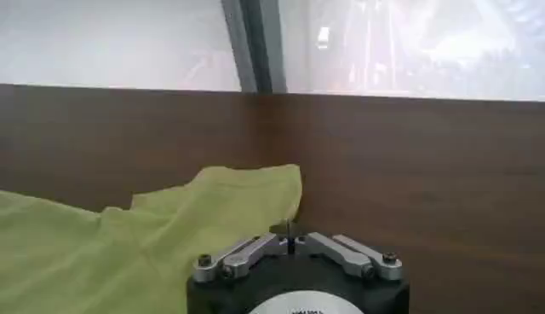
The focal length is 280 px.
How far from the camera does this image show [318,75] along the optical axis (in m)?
0.506

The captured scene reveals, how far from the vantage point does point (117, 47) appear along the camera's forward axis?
1.864 ft

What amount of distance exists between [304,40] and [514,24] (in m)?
0.301

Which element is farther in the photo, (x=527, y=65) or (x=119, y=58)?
(x=119, y=58)

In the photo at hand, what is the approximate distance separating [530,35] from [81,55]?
2.691ft

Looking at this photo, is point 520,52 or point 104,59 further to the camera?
point 104,59

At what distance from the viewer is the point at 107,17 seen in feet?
1.730

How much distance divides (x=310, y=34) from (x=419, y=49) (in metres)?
0.176

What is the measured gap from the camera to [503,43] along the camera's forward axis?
406 millimetres

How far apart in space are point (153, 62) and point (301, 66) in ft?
1.016

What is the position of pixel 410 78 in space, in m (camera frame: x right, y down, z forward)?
(0.231, -0.139, 0.470)

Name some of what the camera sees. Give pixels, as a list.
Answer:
- shirt [127,247]

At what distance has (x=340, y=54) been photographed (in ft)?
1.555

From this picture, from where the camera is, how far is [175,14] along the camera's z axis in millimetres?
494

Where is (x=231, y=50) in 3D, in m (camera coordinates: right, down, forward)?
(-0.081, -0.206, 0.519)

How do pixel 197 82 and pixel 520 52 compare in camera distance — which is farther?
pixel 197 82

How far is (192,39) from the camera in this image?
1.706 feet

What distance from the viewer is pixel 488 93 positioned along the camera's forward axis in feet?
1.490
